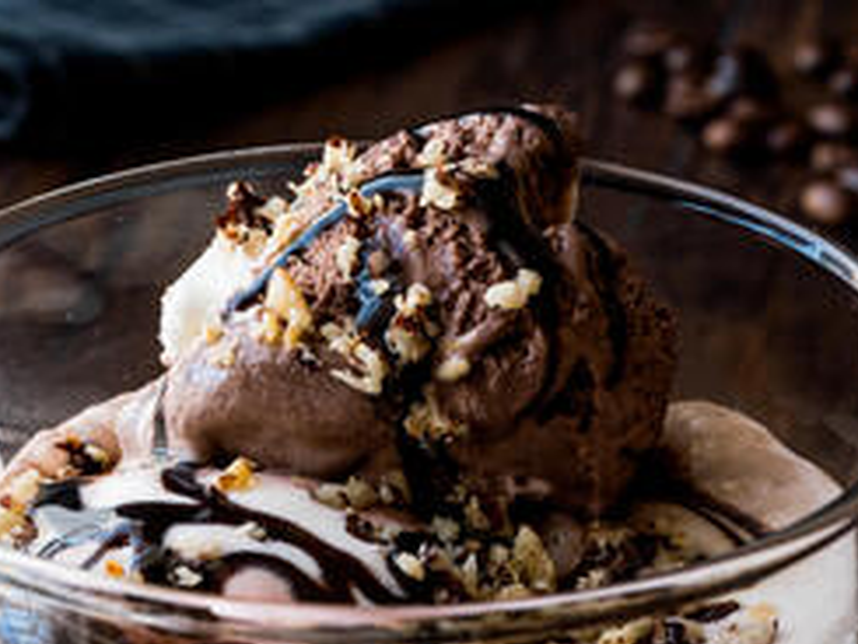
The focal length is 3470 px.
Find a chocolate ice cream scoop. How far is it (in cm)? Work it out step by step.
Location: (432, 327)
Edge pixels: (176, 351), (670, 323)
Size in the image = sqrt((670 - 176)**2 + (351 - 323)**2) = 495 px
True size ~ 4.3 cm
Distance = focal length * true size / size in the image = 3470 * 4.3 / 495 = 30.1 cm
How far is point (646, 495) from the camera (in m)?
0.316
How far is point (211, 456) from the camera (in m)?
0.304
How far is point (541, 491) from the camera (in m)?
0.306
